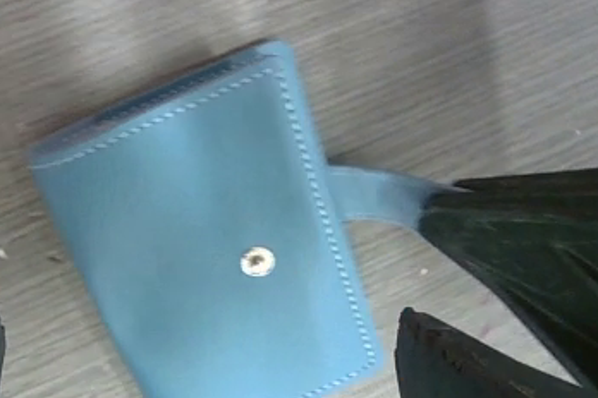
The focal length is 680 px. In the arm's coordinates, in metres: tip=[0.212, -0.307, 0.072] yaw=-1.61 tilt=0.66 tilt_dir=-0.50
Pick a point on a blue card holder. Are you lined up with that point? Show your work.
Blue card holder: pixel (198, 205)
Where the gripper would land if lowered straight down: (151, 270)
Error right in the image ~ 0.012 m
Error up in the image ~ 0.017 m
Image right, in the arm's axes = (cos(yaw), sin(yaw)) = (cos(-1.61), sin(-1.61)) = (-0.039, -0.999)
Image up, in the arm's axes = (-sin(yaw), cos(yaw)) = (0.999, -0.039)
Move = error right * image right + error up * image up = 0.012 * (-0.039, -0.999) + 0.017 * (0.999, -0.039) = (0.017, -0.013) m
New position = tip + move = (0.212, -0.307) + (0.017, -0.013) = (0.229, -0.320) m
Distance to move = sqrt(0.017**2 + (-0.013)**2) = 0.021 m
Lined up (within 0.02 m)? 0.021 >= 0.02, so no
